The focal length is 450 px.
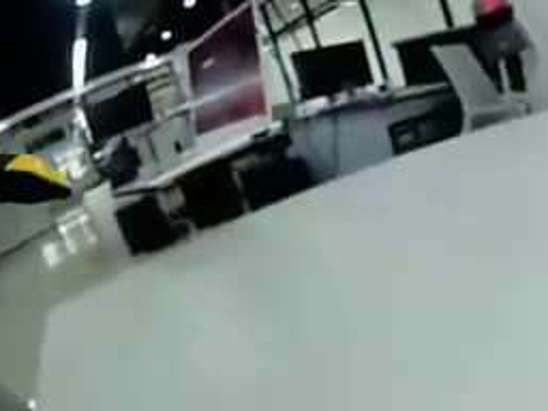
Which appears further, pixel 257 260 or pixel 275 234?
pixel 275 234

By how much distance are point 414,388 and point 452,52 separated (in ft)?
6.590

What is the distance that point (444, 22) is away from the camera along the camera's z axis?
3.008 metres

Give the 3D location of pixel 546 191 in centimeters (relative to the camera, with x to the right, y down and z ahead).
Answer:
(30.6, -2.9, 44.7)

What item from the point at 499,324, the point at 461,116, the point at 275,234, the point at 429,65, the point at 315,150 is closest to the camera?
the point at 499,324

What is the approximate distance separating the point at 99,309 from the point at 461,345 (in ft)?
1.352

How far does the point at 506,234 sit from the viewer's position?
373mm

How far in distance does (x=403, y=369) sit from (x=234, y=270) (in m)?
0.265

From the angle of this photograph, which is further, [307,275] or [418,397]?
[307,275]

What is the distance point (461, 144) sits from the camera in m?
0.790

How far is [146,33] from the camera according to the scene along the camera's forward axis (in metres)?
0.871

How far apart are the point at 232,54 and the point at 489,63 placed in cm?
190.4

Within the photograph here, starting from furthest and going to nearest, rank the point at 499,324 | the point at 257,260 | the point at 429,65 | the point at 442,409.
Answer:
the point at 429,65
the point at 257,260
the point at 499,324
the point at 442,409

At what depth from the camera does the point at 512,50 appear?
208.7 cm

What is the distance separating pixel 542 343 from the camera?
21.8cm

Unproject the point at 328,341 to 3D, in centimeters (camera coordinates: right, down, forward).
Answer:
(3.7, 9.1, 29.2)

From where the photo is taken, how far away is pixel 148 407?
0.274m

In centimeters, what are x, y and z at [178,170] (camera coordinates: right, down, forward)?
(-14.5, -5.7, 68.3)

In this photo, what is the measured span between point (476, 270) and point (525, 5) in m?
2.261

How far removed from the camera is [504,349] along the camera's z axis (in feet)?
0.738

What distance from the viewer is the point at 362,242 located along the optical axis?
446 mm

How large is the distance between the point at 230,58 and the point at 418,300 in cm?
65.7

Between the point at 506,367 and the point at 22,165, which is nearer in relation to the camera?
the point at 506,367
